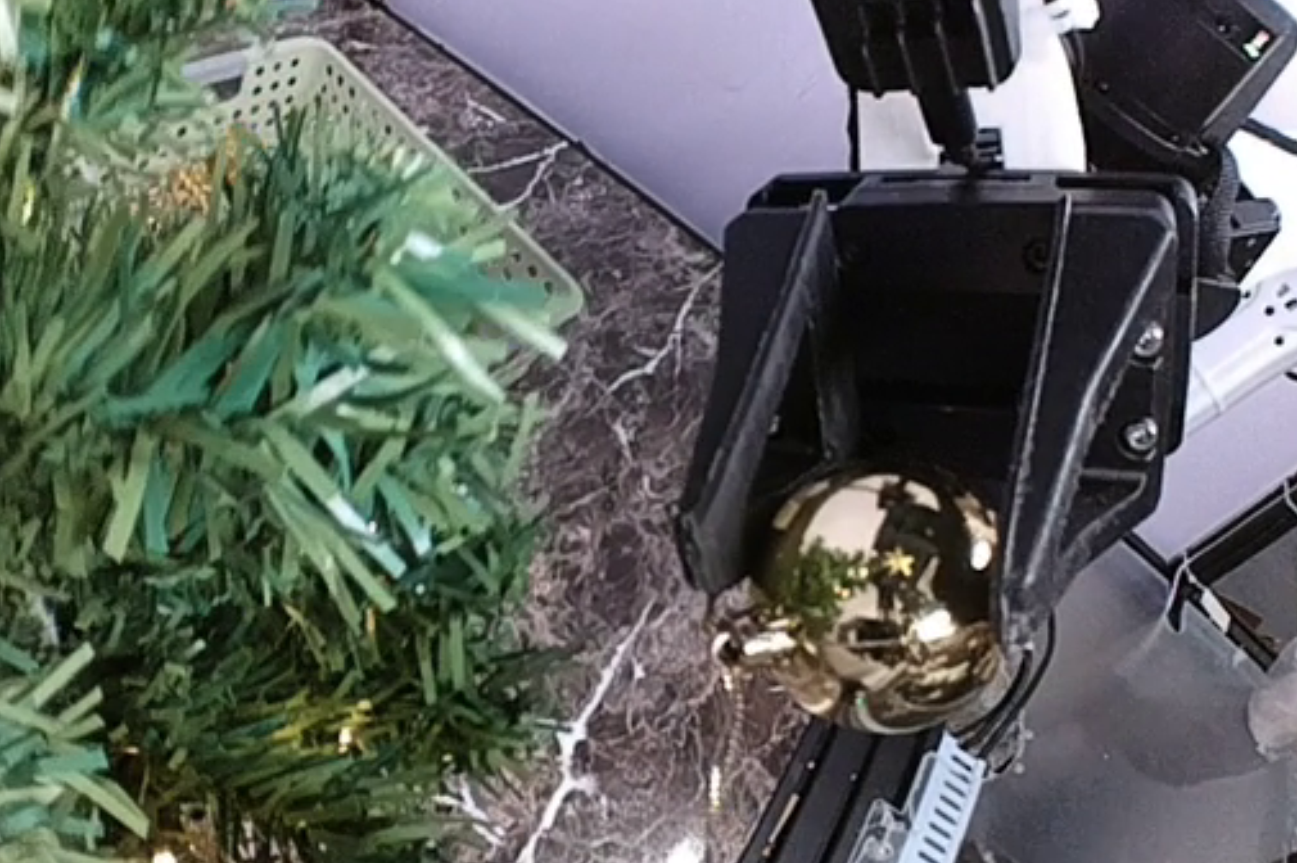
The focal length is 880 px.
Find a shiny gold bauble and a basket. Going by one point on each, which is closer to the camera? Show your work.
Shiny gold bauble: pixel (869, 617), depth ≈ 13.1 cm
Basket: pixel (299, 73), depth ≈ 53.6 cm
Comparison: 13.1 < 53.6
Closer: shiny gold bauble
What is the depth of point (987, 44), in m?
0.139
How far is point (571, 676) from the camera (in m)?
0.453
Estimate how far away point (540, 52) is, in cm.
78.0
